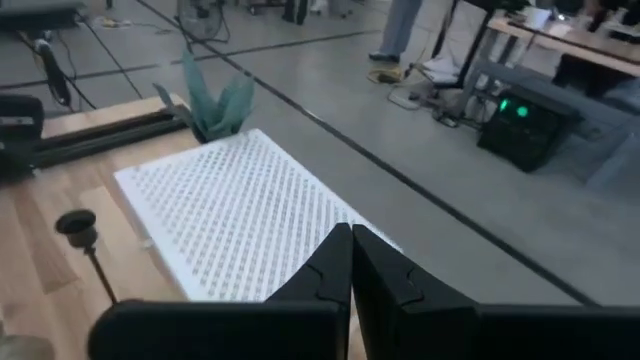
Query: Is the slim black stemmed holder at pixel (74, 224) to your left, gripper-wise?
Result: Yes
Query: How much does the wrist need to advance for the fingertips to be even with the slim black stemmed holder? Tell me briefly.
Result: Looks like 17.4cm.
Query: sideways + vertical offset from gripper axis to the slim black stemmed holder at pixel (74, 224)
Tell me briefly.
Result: Shift 24.4cm left and 9.0cm down.
